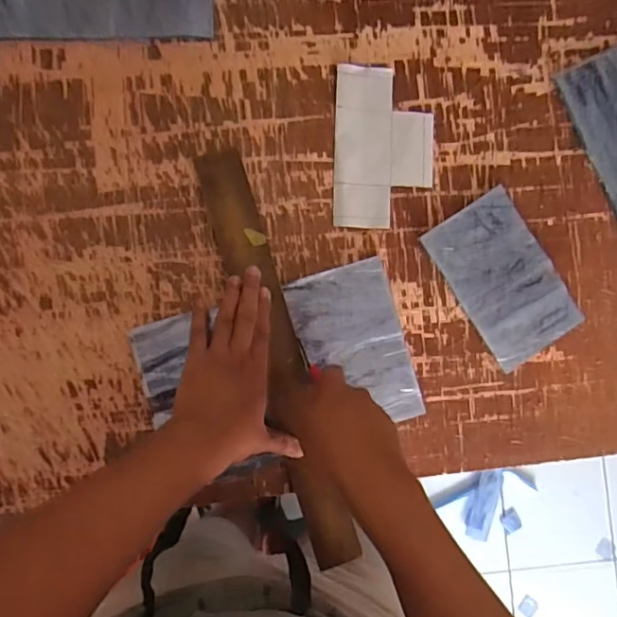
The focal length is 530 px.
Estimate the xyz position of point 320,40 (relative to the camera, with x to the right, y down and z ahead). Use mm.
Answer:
(13, -286, 569)

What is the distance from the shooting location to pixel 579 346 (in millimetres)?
582

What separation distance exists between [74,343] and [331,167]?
0.318m

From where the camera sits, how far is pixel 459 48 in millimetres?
584

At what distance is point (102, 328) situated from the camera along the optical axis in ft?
1.760

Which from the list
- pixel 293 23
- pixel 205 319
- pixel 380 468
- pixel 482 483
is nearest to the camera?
pixel 380 468

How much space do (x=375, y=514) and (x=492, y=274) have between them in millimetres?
296

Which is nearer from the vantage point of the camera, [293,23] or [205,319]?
[205,319]

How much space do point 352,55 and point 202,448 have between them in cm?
42.9

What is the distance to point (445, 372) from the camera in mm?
567

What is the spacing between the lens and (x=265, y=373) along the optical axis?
50.9 centimetres

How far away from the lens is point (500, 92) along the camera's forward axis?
585mm

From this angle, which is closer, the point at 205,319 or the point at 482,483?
the point at 205,319

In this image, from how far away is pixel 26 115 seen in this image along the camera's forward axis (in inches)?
21.05

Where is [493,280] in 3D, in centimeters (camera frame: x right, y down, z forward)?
(19.7, -3.0, 56.9)

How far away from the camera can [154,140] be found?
0.547 metres

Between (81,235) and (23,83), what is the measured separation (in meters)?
0.162

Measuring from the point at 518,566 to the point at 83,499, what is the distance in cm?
143.4

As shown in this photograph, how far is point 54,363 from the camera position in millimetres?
532

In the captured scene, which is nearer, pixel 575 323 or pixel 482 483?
pixel 575 323

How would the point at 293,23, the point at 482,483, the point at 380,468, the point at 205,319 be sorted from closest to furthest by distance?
the point at 380,468, the point at 205,319, the point at 293,23, the point at 482,483

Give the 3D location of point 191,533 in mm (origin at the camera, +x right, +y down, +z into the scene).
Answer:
(-157, 301, 716)

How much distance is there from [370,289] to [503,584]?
48.87 inches
